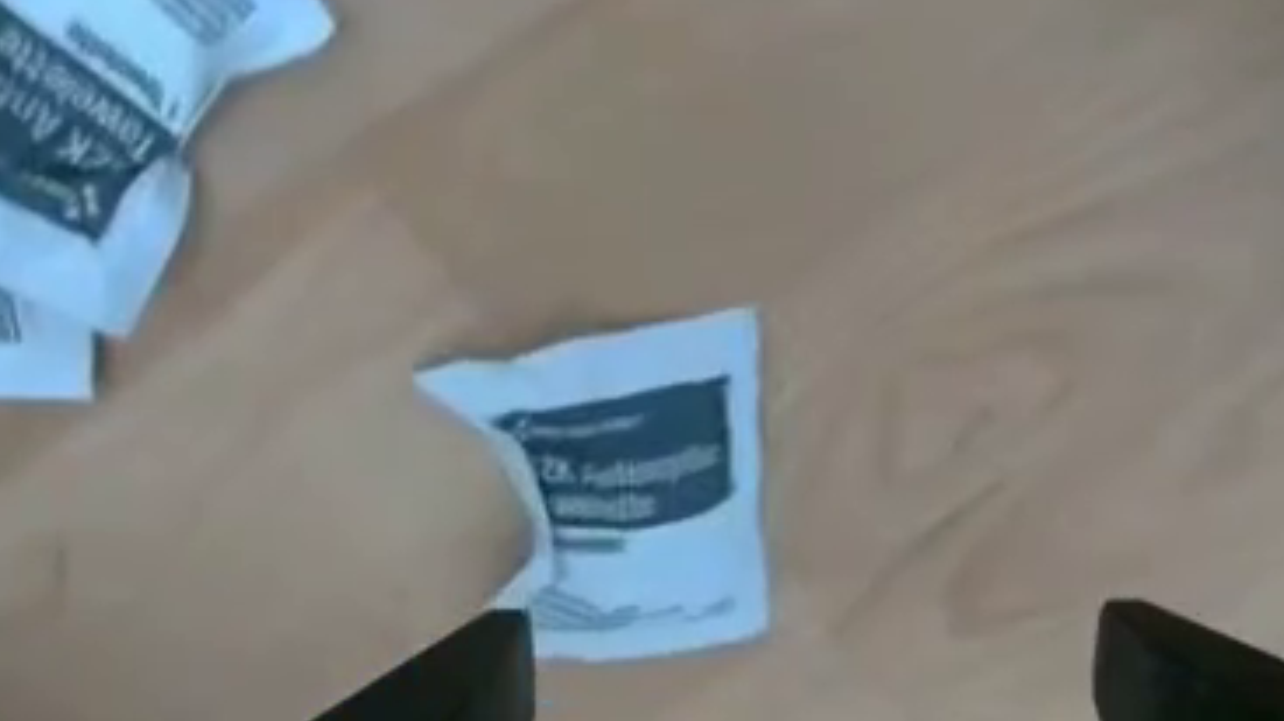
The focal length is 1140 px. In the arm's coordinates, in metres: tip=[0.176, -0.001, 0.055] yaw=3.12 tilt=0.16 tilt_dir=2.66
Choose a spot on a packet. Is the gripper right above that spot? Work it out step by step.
Packet: at (614, 481)
Going straight down, the gripper lands at: (711, 406)
Error right in the picture ≈ -0.015 m
Error up in the picture ≈ -0.010 m
Picture right, in the arm's axes = (cos(yaw), sin(yaw)) = (cos(3.12), sin(3.12)) = (-1.000, 0.022)
Picture up, in the arm's axes = (-sin(yaw), cos(yaw)) = (-0.022, -1.000)
Move = error right · picture right + error up · picture up = -0.015 · (-1.000, 0.022) + (-0.010) · (-0.022, -1.000) = (0.015, 0.010) m
New position = tip + move = (0.176, -0.001) + (0.015, 0.010) = (0.191, 0.009) m
Distance to move = √(0.015² + 0.010²) = 0.018 m
Lined up (within 0.02 m)? 0.018 < 0.02, so yes
